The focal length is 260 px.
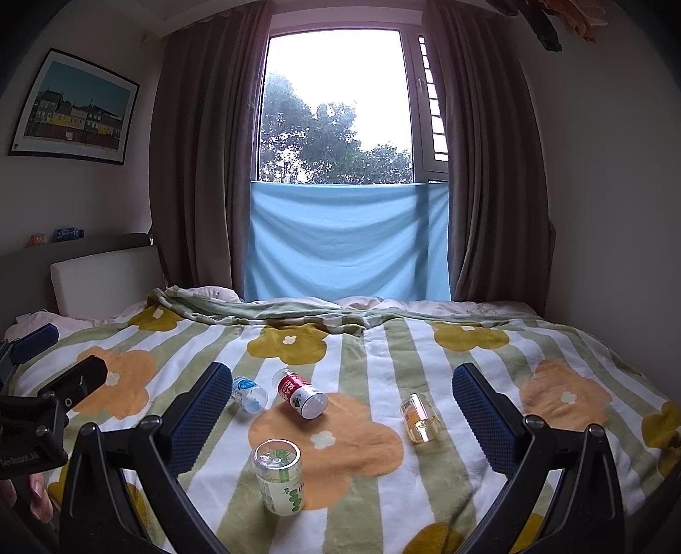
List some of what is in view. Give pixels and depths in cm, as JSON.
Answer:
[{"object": "red-labelled cup", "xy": [301, 392], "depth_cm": 47.5}, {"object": "yellow-labelled cup", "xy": [419, 418], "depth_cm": 38.6}, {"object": "blue-labelled cup", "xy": [250, 393], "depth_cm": 46.5}]

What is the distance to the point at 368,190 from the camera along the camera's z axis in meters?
1.25

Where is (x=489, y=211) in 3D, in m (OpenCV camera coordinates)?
(0.713, -0.377, 1.060)

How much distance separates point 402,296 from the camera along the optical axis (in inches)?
53.34

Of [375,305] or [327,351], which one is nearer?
[327,351]

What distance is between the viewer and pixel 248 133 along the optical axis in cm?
104.0

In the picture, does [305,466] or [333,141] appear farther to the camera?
[333,141]

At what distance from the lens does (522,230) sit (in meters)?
1.05

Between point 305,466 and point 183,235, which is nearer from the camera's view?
point 305,466

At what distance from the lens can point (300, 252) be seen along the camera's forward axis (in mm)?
1322

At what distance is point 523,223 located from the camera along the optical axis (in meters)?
1.04

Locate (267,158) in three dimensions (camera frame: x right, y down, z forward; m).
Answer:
(-0.391, -0.717, 1.258)

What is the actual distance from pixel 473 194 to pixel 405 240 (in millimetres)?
428

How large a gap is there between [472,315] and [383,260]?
545mm

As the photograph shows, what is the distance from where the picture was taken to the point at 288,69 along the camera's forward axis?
1.12m

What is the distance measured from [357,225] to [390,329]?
0.67m

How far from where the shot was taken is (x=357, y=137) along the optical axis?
4.024 ft

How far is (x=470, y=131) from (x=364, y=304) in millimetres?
980
